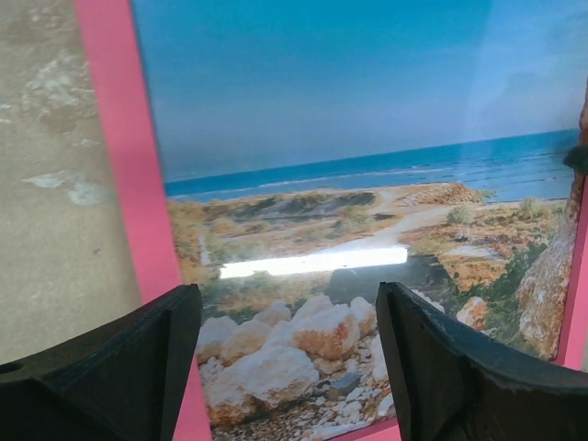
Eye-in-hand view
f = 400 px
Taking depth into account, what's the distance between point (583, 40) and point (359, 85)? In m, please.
0.171 metres

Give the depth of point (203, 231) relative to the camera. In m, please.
0.218 metres

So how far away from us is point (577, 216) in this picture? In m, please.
0.305 metres

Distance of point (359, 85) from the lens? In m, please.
0.227 metres

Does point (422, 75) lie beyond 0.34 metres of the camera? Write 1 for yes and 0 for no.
0

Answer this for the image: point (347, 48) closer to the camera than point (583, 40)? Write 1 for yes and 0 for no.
1

